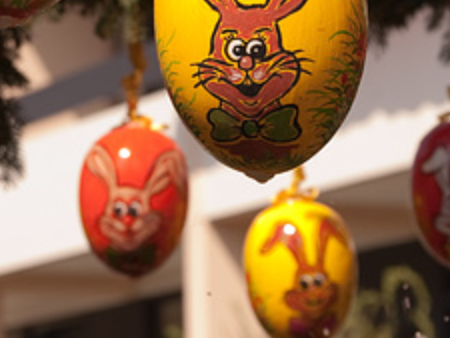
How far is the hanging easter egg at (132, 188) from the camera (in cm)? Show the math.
Opposite edges: (135, 118), (134, 277)
Physical size ≈ 34.7 cm
Apparent size = √((135 - 134)² + (277 - 118)²) = 159 px
Focal length ≈ 1790 px
Distance = focal length × physical size / apparent size = 1790 × 34.7 / 159 = 390.6 cm
